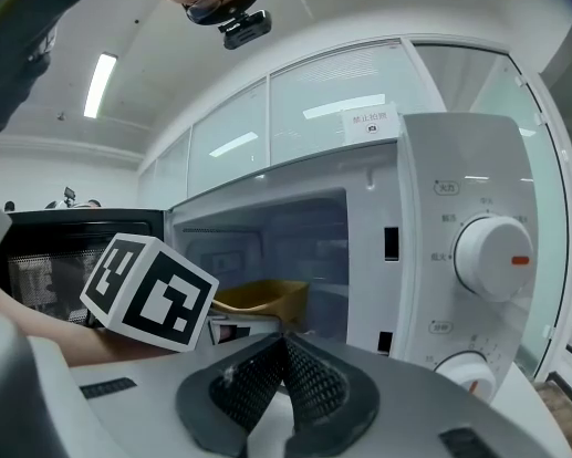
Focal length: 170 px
I'm wondering how far the spot at pixel (277, 125) is from the spot at pixel (209, 134). In mm, please. Leave out the unit. 853
In this image, is the container at (260, 294) over 100 mm away from the camera? Return a boolean. True
